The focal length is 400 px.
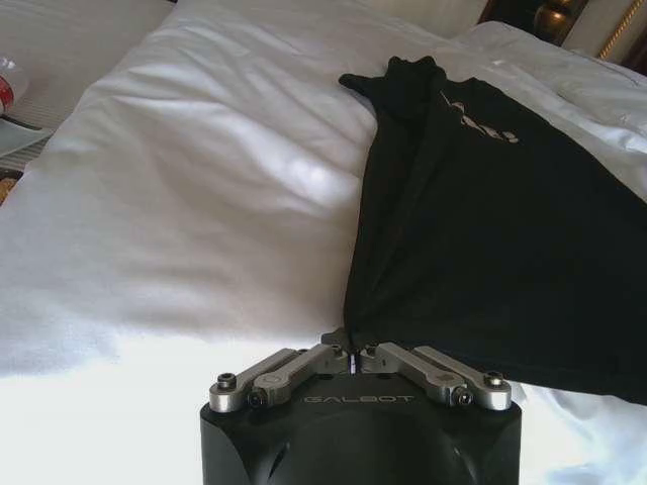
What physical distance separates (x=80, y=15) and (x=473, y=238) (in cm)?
114.5

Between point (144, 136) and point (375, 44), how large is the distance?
2.447 ft

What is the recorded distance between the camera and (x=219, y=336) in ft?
0.677

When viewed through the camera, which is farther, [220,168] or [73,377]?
[220,168]

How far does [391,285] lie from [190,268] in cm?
14.1

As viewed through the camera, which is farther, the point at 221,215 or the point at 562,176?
the point at 562,176

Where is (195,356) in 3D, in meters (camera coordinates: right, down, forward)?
(-0.064, 0.054, 0.197)

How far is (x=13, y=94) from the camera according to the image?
556 mm

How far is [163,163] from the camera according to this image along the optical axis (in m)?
0.294

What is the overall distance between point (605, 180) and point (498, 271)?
348 mm

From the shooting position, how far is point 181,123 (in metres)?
0.350

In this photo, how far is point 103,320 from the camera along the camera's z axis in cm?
19.2

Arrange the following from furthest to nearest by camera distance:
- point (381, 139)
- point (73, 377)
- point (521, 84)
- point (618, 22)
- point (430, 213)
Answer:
point (618, 22) → point (521, 84) → point (381, 139) → point (430, 213) → point (73, 377)

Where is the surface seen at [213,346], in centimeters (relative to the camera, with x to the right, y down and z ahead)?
(-5.7, 5.0, 20.3)

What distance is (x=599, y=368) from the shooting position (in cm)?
29.0

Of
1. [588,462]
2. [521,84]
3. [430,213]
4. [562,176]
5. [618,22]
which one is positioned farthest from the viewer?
[618,22]

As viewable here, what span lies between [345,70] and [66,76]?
0.515 metres

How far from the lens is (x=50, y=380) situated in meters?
0.175

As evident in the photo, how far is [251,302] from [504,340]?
18.6 centimetres

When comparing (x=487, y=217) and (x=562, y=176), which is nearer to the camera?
(x=487, y=217)

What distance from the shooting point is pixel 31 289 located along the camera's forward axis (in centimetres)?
19.4

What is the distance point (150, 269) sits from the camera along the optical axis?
0.713 ft

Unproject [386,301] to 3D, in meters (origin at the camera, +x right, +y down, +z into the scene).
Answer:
(0.043, 0.037, 0.277)
